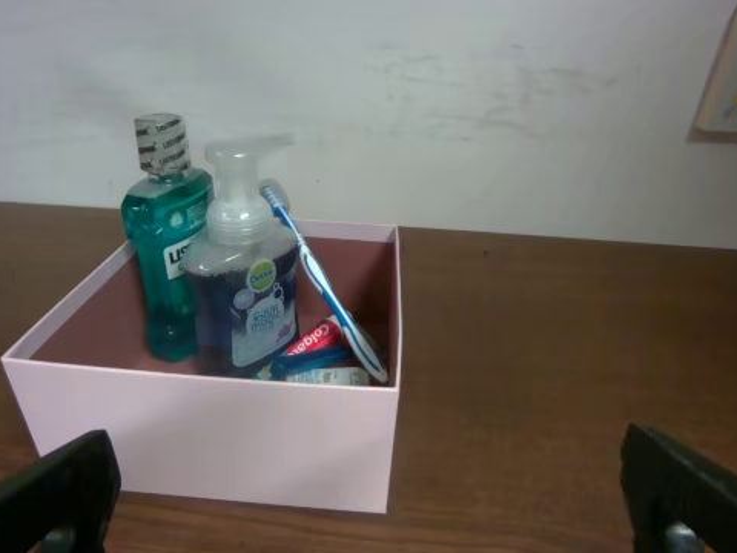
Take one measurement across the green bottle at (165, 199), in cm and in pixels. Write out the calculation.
Real size ≈ 17.5 cm
Edge pixels: (153, 354), (173, 114)
Apparent size = √((173 - 153)² + (354 - 114)²) = 241 px
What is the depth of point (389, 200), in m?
0.613
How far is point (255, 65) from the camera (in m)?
0.549
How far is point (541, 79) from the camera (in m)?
0.534
